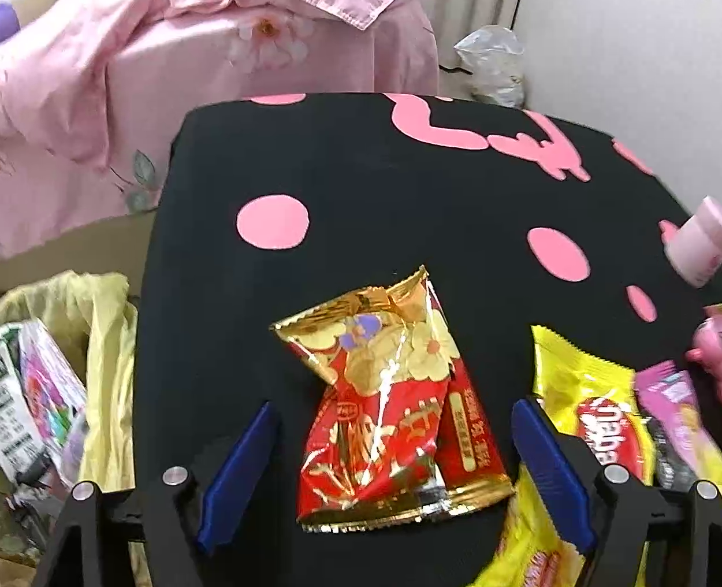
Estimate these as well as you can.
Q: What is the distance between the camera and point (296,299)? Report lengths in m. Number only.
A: 0.153
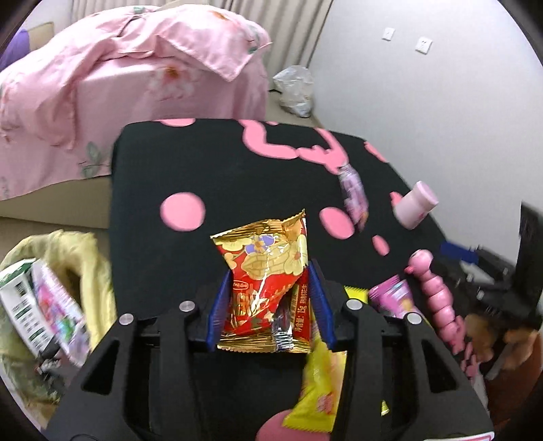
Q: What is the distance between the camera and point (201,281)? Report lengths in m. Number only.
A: 0.145
